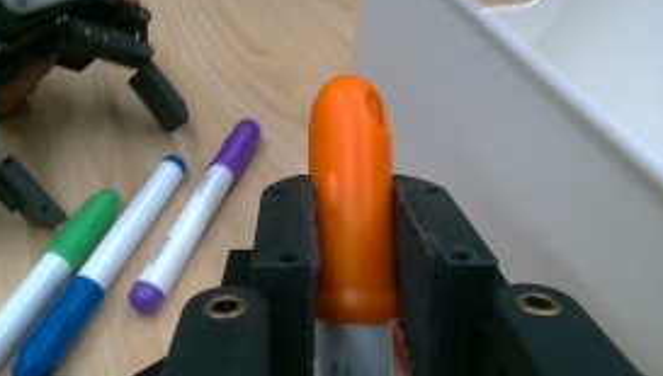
Query: distance from camera to the surface at (200, 195)? Answer in a sentence.
Result: I'd estimate 26.8 cm.
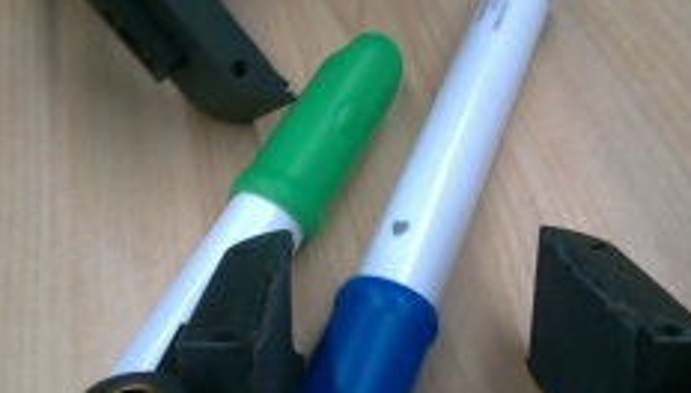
Query: distance from camera to the surface at (379, 367)? Answer in a sentence.
Result: I'd estimate 9.1 cm.
